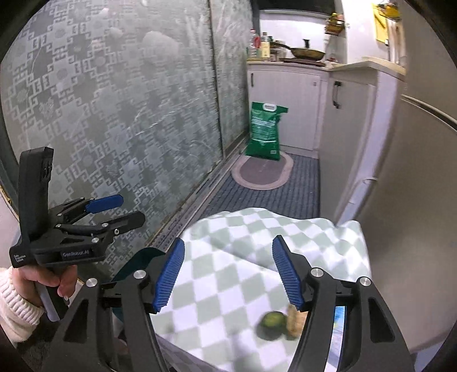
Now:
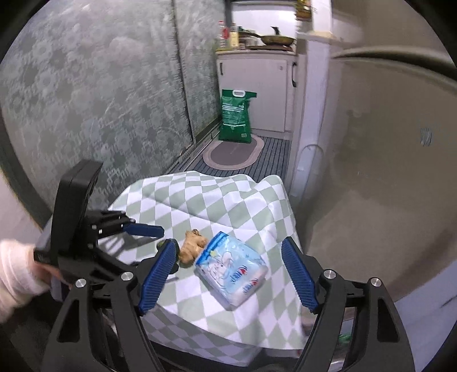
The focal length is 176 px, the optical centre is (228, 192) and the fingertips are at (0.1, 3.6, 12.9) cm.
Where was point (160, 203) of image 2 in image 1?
[242, 260]
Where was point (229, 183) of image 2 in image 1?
[319, 233]
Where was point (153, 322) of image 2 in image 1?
out of view
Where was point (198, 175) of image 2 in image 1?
[272, 217]
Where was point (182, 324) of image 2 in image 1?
out of view
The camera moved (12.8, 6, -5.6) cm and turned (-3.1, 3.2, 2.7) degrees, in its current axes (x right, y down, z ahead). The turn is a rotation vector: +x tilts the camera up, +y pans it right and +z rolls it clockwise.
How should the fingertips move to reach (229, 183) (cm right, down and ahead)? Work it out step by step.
Match in image 1: (319, 233)
Lens distortion: too large to triangulate
Estimated depth ≈ 30.7 cm
Right of the camera ≈ 0.3 cm
Down from the camera ≈ -1.7 cm
Offset = (right, down, depth) - fingertips = (0.3, -1.7, 30.7) - (0.1, 3.6, 12.9) = (0.2, -5.3, 17.8) cm
Between the fingers? no
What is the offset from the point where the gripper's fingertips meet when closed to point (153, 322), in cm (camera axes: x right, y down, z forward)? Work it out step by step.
Match in image 1: out of view, so can't triangulate
Estimated depth ≈ 17.6 cm
Right of the camera ≈ -10.2 cm
Down from the camera ≈ 17.7 cm
Offset = (right, down, depth) - fingertips = (-10.2, 17.7, 17.6) - (0.1, 3.6, 12.9) = (-10.3, 14.1, 4.7) cm
Between the fingers? no
